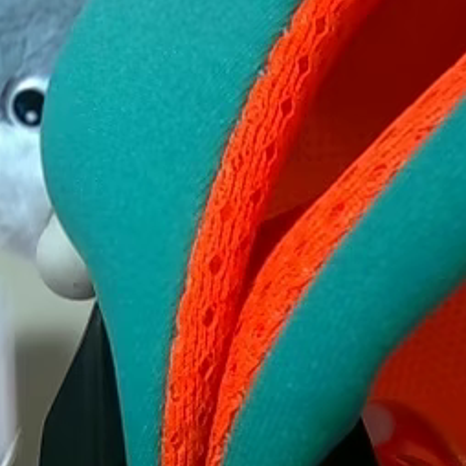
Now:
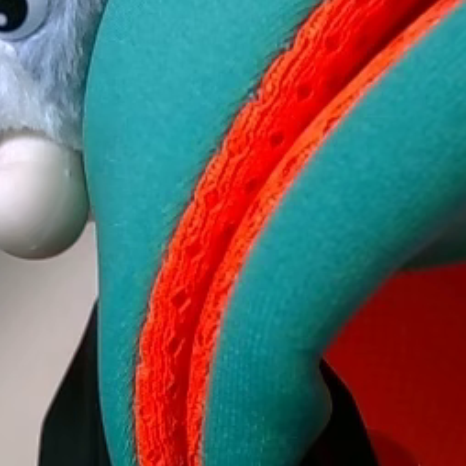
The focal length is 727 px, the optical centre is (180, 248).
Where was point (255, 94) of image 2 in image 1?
moved
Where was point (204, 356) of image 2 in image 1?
moved
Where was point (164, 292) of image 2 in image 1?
moved
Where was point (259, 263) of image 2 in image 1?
moved
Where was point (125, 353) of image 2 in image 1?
moved
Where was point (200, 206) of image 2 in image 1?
moved
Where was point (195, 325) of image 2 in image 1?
moved
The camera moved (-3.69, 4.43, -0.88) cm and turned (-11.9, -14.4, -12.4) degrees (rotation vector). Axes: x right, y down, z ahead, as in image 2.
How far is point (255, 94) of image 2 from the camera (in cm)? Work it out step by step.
In image 1: it moved, so can't triangulate
Depth by eye ~ 6.0 cm
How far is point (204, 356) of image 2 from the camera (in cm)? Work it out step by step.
In image 1: it moved, so can't triangulate
Depth by eye ~ 6.7 cm
